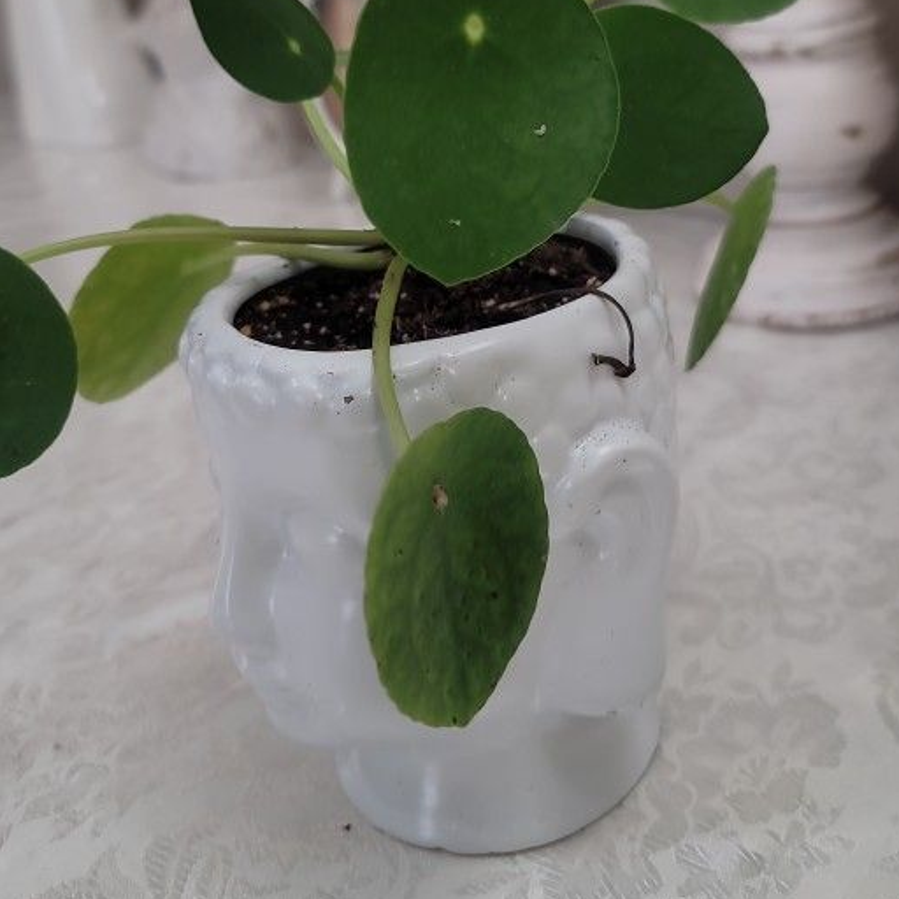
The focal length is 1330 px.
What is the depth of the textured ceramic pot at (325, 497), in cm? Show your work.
Edges: (579, 216), (579, 832)
Real span ≈ 15.2 cm
Span in the image = 832 - 216 = 616 px
Distance = focal length × real span / span in the image = 1330 × 15.2 / 616 = 32.8 cm
